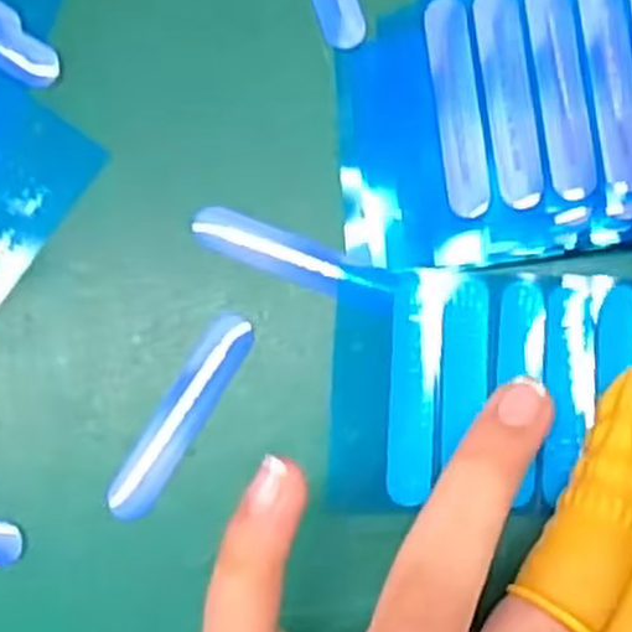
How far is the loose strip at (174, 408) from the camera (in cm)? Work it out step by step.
Endpoints: (243, 318), (116, 519)
Actual size ~ 5.4 cm
Apparent size = sqrt((243 - 116)**2 + (519 - 318)**2) = 238 px
Focal length ~ 990 px
Distance = focal length * actual size / apparent size = 990 * 5.4 / 238 = 22.5 cm
